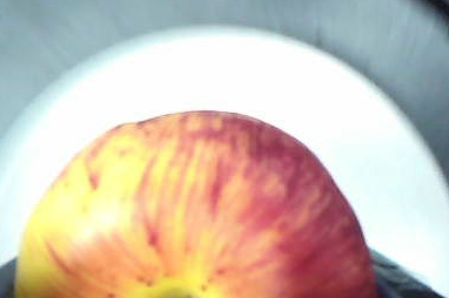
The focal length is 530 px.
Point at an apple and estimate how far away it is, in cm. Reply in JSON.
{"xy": [196, 271], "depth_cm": 9.2}
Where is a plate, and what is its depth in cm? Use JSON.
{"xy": [402, 171], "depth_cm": 23.0}
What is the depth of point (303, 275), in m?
0.092
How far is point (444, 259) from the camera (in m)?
0.230
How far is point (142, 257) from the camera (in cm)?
9.2
